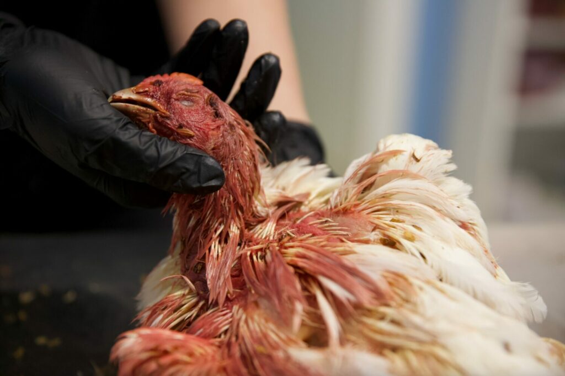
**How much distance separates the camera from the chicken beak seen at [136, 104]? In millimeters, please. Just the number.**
385

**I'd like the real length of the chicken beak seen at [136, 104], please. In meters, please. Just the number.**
0.032

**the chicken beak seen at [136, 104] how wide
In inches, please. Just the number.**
0.5

